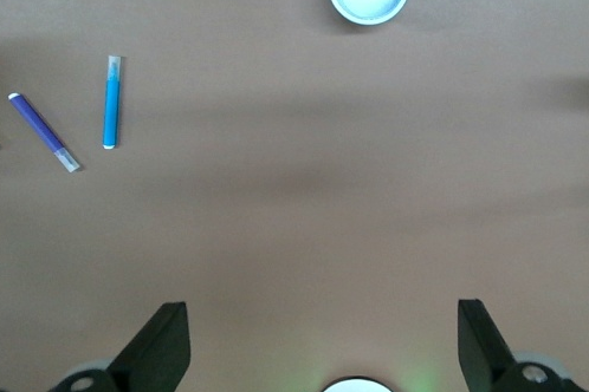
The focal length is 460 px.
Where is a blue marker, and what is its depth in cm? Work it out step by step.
Pixel: (112, 70)
Edges: (109, 148), (115, 56)
Size in the image = sqrt((115 - 109)**2 + (148 - 56)**2) = 92 px
Real size ~ 12.9 cm
Depth = focal length * real size / size in the image = 460 * 12.9 / 92 = 64.5 cm
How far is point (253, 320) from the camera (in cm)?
71.2
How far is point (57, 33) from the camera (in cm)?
61.5
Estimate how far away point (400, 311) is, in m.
0.697
